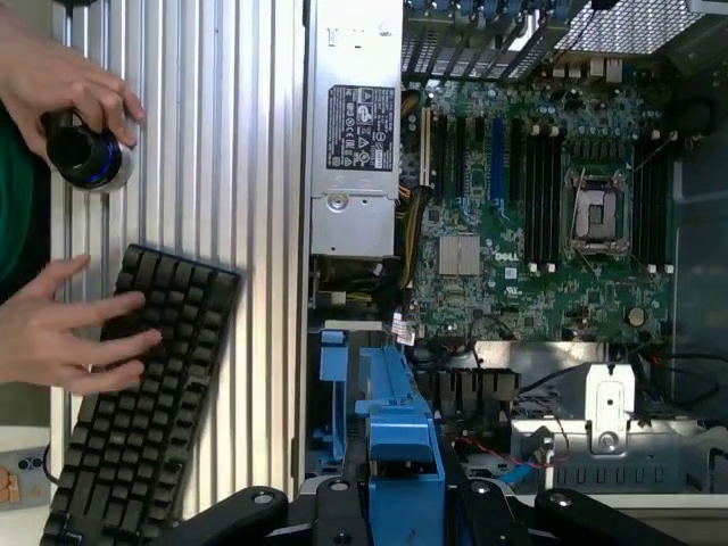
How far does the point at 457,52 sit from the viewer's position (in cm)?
43.4

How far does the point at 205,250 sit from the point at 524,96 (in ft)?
1.29

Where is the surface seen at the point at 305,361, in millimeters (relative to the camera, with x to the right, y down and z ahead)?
(-44, 64, 344)

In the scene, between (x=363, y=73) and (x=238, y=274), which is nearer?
(x=363, y=73)

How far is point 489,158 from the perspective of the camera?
0.49 meters

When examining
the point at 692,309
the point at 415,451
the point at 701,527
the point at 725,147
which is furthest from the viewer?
the point at 692,309

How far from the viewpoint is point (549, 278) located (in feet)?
1.63

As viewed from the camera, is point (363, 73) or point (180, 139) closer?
point (363, 73)

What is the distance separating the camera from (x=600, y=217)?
49.8cm

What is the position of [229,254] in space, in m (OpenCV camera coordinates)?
(-0.149, -0.027, 0.497)

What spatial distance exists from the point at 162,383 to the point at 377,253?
0.28 meters

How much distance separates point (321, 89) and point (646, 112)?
1.270 ft

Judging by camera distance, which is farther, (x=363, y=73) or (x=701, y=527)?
(x=701, y=527)

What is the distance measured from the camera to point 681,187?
1.640 ft

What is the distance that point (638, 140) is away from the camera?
19.61 inches

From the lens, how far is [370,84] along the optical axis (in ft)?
1.11

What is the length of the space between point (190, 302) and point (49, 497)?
399 mm

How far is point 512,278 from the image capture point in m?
0.49

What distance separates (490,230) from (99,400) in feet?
1.49

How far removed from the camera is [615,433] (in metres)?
0.42

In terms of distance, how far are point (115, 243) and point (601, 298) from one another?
54.5 centimetres

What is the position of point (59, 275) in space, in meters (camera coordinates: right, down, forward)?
(-0.302, -0.002, 0.441)

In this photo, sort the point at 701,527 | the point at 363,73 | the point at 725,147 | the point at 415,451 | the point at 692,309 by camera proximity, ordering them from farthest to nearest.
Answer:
the point at 692,309 → the point at 725,147 → the point at 701,527 → the point at 363,73 → the point at 415,451
